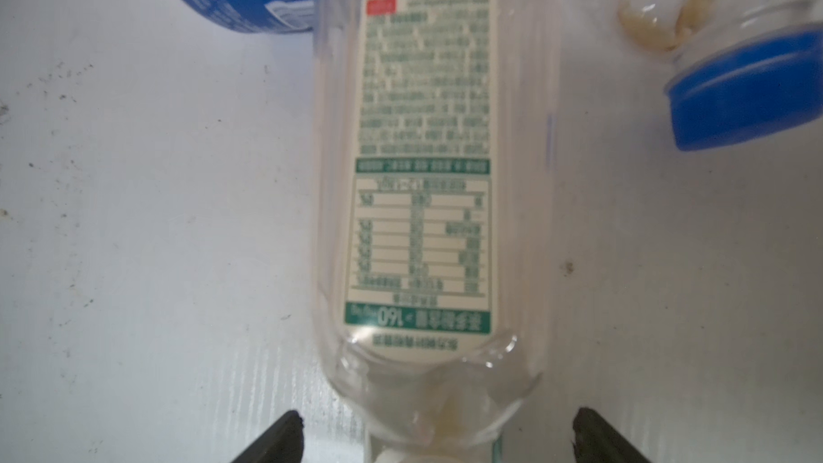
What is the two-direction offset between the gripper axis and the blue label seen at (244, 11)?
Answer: Left: 2.7 in; up: 4.4 in.
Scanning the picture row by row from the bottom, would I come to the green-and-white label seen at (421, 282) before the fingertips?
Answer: No.
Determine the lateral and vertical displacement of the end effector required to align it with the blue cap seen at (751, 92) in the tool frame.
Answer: Right: 3.2 in; up: 3.5 in.
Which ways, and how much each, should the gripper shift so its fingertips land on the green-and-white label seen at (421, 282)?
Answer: Left: 0.1 in; up: 2.1 in; back: 0.2 in.
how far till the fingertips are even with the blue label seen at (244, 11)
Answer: 2.6 in.
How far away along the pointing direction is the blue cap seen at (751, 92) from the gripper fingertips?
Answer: 1.1 in.
